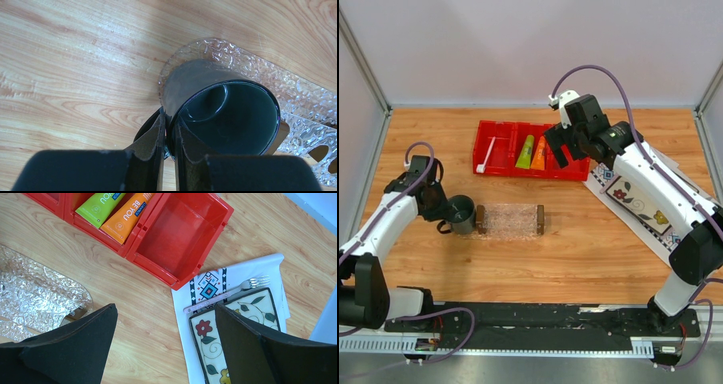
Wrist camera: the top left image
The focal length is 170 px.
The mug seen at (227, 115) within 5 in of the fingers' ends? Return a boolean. True
